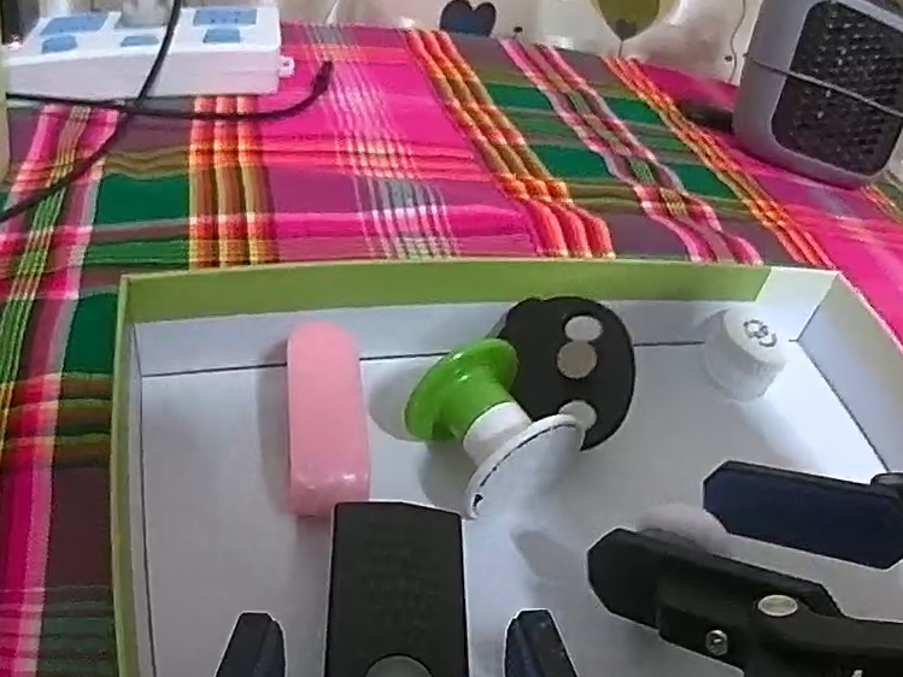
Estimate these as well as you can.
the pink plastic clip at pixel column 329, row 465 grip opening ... 1.7cm.
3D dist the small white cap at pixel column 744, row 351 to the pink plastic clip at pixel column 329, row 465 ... 14.0cm.
